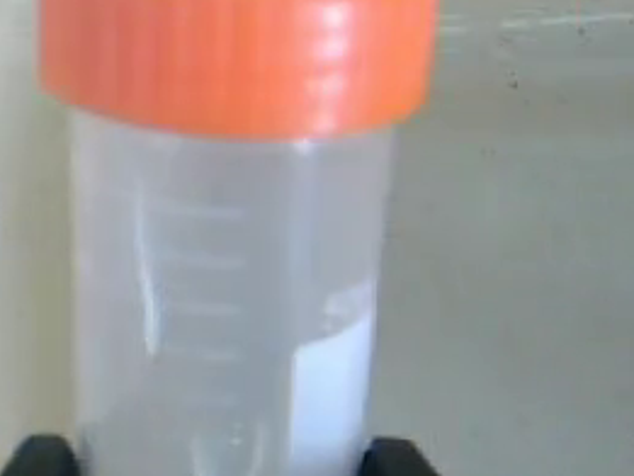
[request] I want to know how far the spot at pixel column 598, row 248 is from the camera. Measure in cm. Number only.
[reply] 22.7
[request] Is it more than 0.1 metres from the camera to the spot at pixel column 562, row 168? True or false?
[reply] True.
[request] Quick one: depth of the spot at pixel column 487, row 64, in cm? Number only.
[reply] 22.7
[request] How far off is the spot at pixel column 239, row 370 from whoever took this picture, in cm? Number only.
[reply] 11.9
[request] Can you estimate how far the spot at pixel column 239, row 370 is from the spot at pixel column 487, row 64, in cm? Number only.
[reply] 12.4
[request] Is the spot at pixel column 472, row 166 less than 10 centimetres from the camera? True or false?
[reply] False.
